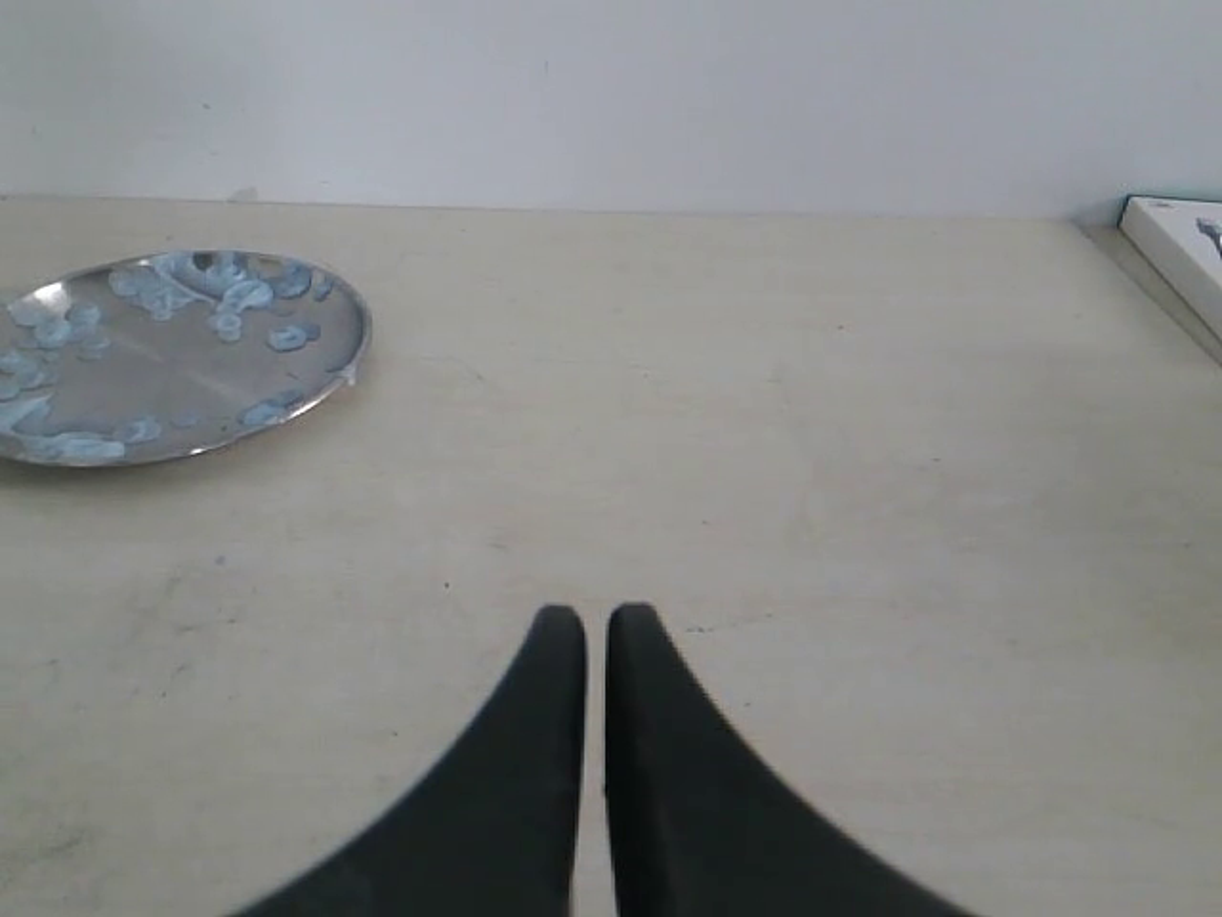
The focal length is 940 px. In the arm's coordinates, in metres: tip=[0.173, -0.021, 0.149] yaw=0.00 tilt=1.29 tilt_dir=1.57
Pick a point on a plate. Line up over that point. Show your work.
Plate: pixel (352, 360)
Going straight down, the gripper lands: below the image
Error right in the image: about -0.122 m
Error up in the image: about 0.314 m
Image right, in the arm's axes = (cos(yaw), sin(yaw)) = (cos(0.00), sin(0.00)) = (1.000, 0.000)
Image up, in the arm's axes = (-sin(yaw), cos(yaw)) = (0.000, 1.000)
Move = error right * image right + error up * image up = -0.122 * (1.000, 0.000) + 0.314 * (0.000, 1.000) = (-0.122, 0.314) m
Target = tip + move = (0.173, -0.021) + (-0.122, 0.314) = (0.051, 0.293) m
Distance to move = sqrt((-0.122)^2 + 0.314^2) = 0.337 m
Lined up before moving (within 0.02 m)? 0.337 >= 0.02, so no
